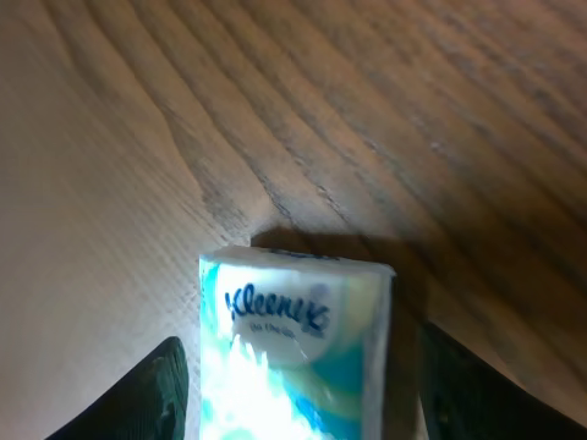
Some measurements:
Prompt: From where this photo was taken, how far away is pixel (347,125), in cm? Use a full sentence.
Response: The range from the camera to pixel (347,125) is 12.2 cm.

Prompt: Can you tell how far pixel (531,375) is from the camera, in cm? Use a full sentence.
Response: In this image, the depth of pixel (531,375) is roughly 10.8 cm.

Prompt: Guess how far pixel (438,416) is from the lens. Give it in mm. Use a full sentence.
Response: The depth of pixel (438,416) is 83 mm.

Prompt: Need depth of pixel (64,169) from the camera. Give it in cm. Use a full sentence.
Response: The estimated depth of pixel (64,169) from the camera is 17.1 cm.

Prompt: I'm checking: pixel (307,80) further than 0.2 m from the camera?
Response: No

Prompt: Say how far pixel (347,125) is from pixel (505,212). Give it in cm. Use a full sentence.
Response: The distance from pixel (347,125) to pixel (505,212) is 5.1 cm.

